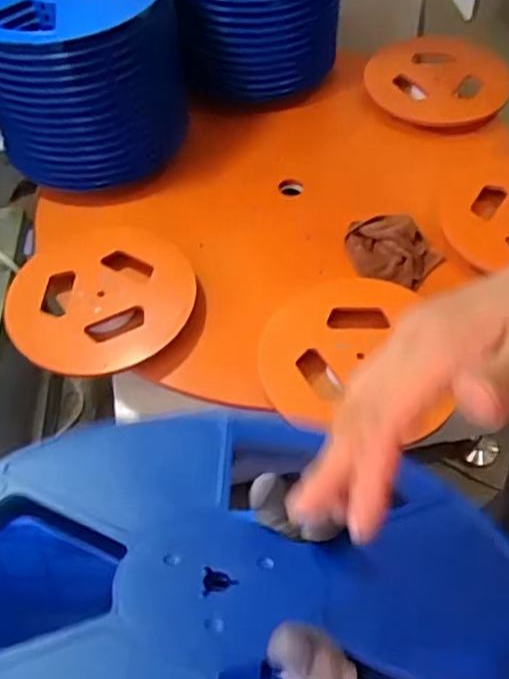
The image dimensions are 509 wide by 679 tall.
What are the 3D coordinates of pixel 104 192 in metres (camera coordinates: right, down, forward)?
(-0.265, -0.259, 1.153)

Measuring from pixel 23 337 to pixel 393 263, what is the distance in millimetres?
552

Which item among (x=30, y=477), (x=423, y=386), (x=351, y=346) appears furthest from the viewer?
(x=351, y=346)

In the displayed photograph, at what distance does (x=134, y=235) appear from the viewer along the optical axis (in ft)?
3.400

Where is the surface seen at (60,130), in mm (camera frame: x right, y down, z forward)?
(-309, -332, 1042)

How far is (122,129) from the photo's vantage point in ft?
3.473

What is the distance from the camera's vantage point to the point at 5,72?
970 millimetres

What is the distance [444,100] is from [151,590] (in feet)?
3.718

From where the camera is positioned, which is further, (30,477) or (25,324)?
(25,324)

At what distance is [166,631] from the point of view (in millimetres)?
289

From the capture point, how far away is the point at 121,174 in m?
1.138

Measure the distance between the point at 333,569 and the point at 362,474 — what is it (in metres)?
0.101

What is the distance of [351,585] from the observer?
0.317m

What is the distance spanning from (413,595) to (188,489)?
0.144 m

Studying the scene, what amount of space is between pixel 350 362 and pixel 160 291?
1.011ft

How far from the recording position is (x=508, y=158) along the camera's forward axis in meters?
1.284

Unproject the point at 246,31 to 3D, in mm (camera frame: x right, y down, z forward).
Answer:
(-14, -544, 1155)

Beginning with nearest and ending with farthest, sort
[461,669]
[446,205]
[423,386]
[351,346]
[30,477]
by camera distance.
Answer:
[423,386], [461,669], [30,477], [351,346], [446,205]

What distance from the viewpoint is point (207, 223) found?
3.518 feet

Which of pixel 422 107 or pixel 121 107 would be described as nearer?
pixel 121 107

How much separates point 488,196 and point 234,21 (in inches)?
20.94

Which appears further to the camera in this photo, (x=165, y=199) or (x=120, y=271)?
(x=165, y=199)

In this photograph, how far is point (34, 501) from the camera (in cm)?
37.0
